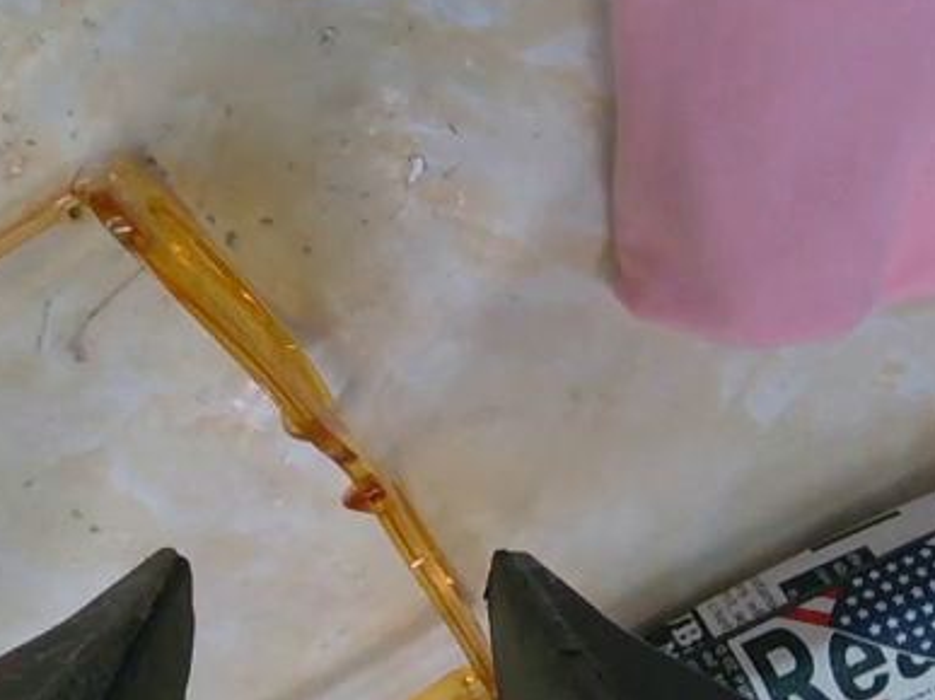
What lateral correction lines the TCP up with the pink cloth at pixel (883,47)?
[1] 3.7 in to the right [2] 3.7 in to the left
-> 1
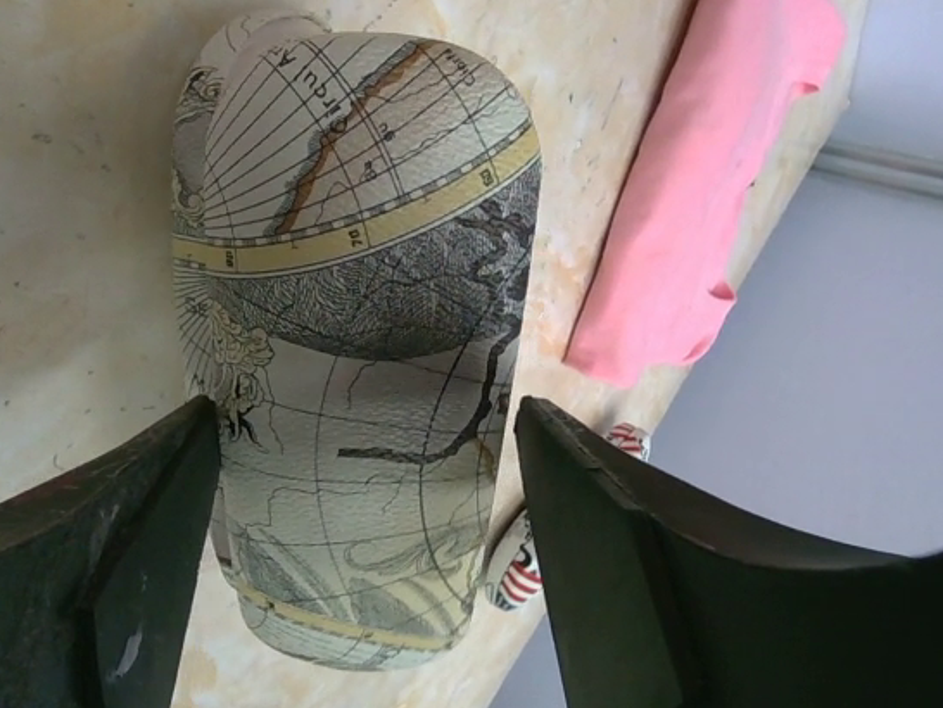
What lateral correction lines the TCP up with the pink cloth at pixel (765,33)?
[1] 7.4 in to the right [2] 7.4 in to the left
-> 1
